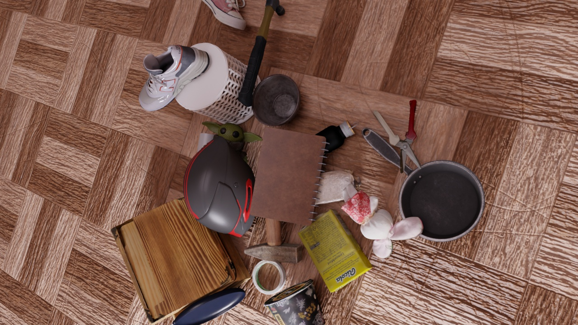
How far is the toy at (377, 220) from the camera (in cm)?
97.9
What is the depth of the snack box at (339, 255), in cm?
105.3
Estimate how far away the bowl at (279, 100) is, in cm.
115.4
